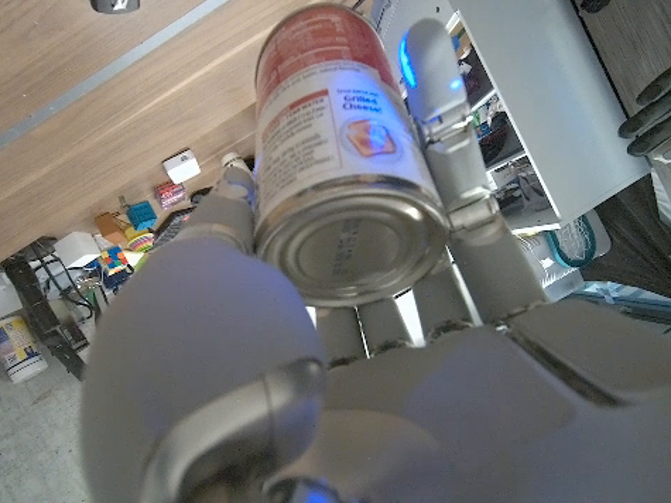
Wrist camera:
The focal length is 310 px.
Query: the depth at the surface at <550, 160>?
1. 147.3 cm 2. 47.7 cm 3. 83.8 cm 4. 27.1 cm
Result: 1
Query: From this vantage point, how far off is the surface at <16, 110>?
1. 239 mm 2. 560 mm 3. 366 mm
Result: 3
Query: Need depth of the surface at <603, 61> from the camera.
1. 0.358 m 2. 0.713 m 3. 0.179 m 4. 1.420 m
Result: 4
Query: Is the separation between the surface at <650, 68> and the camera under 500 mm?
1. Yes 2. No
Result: 2
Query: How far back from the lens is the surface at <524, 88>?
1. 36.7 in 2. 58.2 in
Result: 2
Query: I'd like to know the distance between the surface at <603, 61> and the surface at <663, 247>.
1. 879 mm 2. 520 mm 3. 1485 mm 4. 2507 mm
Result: 1
